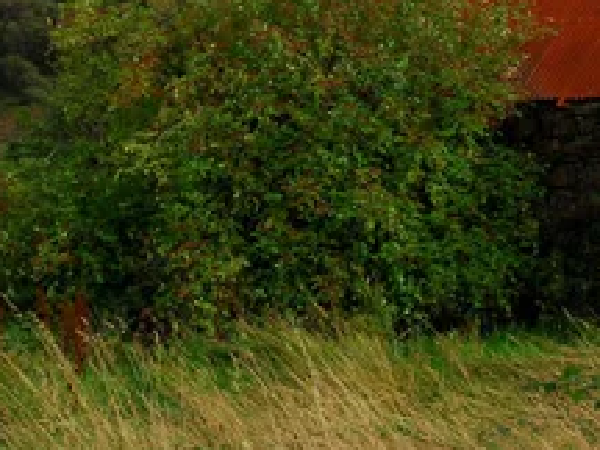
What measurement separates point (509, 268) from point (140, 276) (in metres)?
3.46

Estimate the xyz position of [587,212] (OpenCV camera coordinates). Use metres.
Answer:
(2.84, -0.13, 10.54)

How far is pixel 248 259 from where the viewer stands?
9.15m

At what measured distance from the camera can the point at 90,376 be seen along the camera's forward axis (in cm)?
763

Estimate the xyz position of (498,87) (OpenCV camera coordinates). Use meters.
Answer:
(1.88, -1.30, 10.07)

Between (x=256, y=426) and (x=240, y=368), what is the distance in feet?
5.72

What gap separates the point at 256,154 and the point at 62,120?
384 centimetres

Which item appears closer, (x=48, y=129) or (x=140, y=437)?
(x=140, y=437)

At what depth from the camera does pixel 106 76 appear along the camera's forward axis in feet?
35.6

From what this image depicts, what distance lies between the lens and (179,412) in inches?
250

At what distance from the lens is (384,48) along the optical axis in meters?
9.54

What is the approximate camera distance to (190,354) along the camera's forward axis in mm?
8250

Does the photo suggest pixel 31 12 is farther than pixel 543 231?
Yes

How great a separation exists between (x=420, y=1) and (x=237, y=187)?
106 inches

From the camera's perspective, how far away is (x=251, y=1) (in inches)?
383

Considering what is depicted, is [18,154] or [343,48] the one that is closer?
[343,48]

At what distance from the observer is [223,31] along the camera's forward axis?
10.0m

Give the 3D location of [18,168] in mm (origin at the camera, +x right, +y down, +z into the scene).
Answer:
(-2845, -588, 11045)

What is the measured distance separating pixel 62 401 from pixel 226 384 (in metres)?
1.16

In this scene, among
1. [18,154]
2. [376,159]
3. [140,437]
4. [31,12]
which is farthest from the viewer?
[31,12]

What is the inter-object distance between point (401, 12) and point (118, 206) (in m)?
3.15

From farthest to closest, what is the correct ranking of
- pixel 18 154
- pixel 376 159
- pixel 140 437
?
pixel 18 154 → pixel 376 159 → pixel 140 437

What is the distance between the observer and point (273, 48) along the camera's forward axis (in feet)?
30.4
